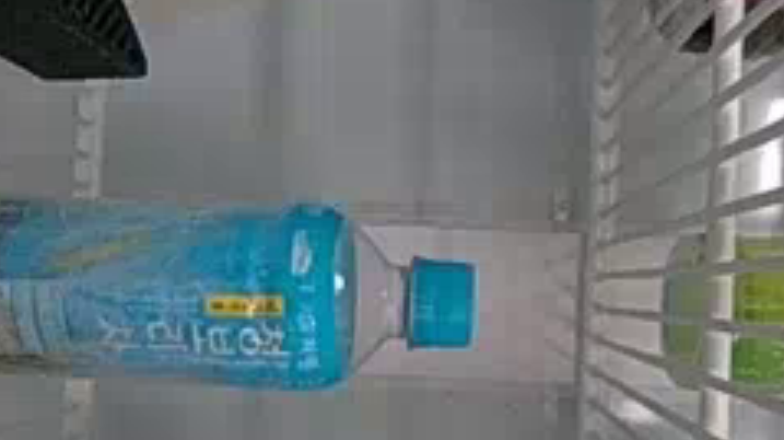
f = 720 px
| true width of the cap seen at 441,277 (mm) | 21 |
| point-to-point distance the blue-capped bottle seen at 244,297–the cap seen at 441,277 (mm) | 65 |
